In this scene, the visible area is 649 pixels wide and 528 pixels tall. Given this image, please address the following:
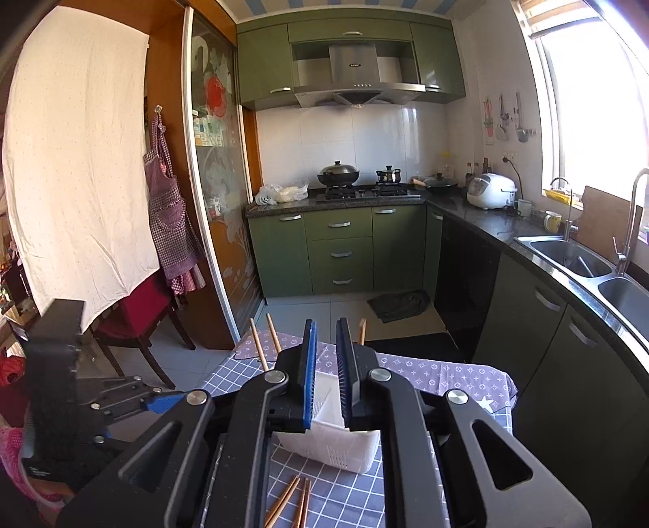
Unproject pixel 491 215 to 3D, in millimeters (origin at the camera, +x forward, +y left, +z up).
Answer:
(1127, -931, 290)

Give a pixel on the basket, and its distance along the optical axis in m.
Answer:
(333, 447), 0.234 m

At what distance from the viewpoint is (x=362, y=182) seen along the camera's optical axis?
6.835ft

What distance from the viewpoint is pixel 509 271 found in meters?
0.756

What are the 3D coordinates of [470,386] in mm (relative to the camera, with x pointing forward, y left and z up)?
(369, -276, -221)

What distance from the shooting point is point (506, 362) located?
2.487ft

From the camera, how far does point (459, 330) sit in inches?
49.07

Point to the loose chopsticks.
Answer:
(303, 503)

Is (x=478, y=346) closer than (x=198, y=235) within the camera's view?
Yes

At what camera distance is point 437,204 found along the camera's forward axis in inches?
56.30

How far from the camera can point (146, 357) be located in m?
1.097

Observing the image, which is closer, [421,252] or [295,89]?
[295,89]

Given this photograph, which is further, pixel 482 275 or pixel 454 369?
pixel 482 275

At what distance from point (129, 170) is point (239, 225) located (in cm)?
86.8

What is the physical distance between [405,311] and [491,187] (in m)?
1.063

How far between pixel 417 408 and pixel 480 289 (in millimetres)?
1182

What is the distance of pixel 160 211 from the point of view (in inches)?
41.56

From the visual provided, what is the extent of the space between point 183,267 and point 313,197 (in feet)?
3.720

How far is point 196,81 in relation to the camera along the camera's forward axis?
3.152ft
